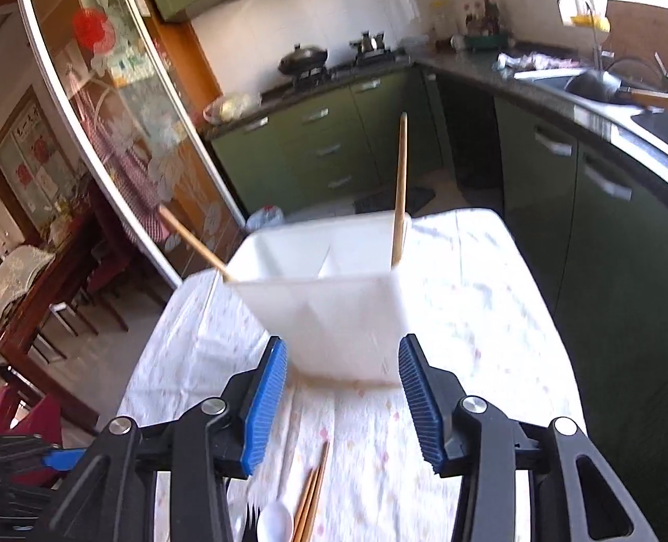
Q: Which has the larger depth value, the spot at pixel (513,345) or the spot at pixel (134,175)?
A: The spot at pixel (134,175).
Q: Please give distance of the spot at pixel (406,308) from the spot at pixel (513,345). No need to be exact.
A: 152 millimetres.
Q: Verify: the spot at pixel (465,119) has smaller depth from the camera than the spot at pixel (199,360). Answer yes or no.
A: No.
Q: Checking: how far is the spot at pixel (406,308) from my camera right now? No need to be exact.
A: 212 millimetres.
